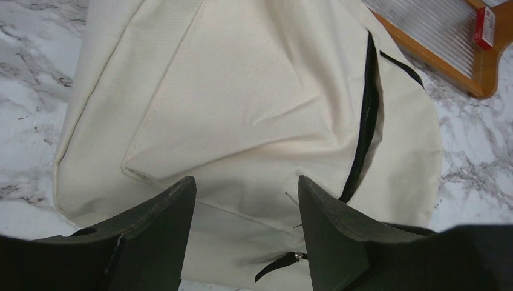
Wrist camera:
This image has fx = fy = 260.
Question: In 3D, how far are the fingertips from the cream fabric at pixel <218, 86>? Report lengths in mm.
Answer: 83 millimetres.

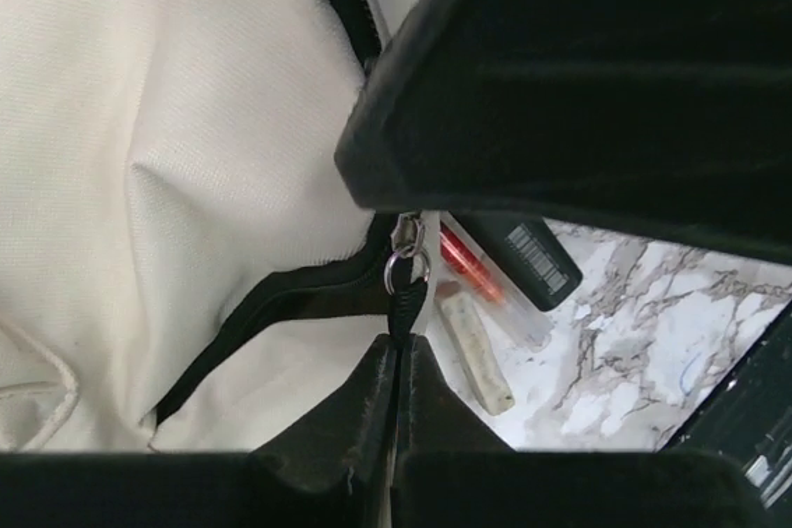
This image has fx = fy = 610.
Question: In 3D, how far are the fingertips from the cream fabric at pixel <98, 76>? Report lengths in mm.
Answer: 113 millimetres.

